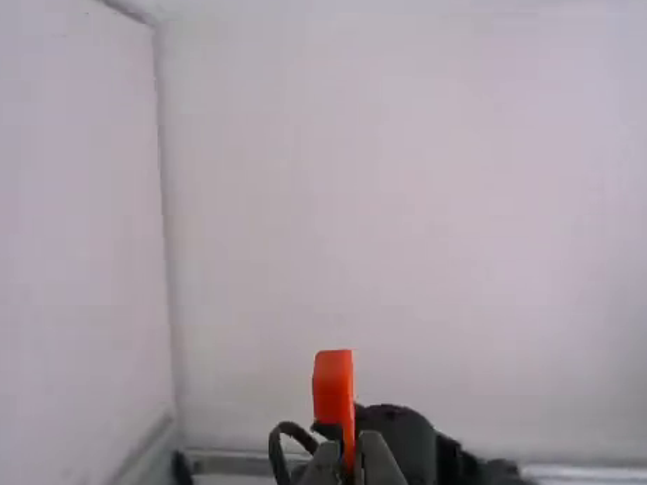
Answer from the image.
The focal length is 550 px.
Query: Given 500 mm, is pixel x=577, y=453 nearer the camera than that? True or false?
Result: false
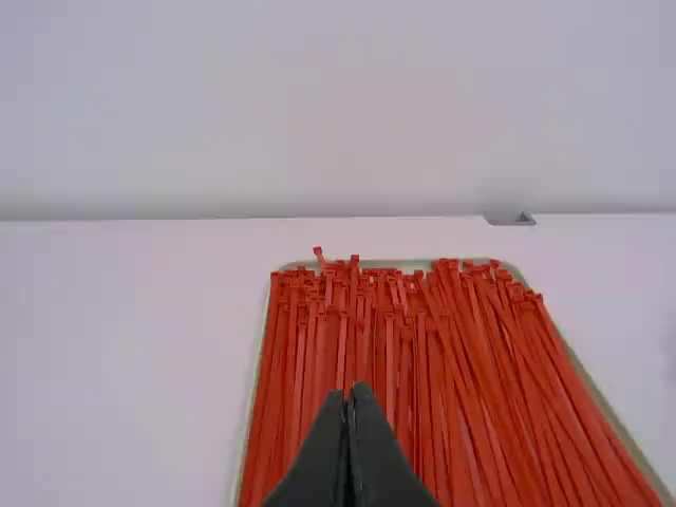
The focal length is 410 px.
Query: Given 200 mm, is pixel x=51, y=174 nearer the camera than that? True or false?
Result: false
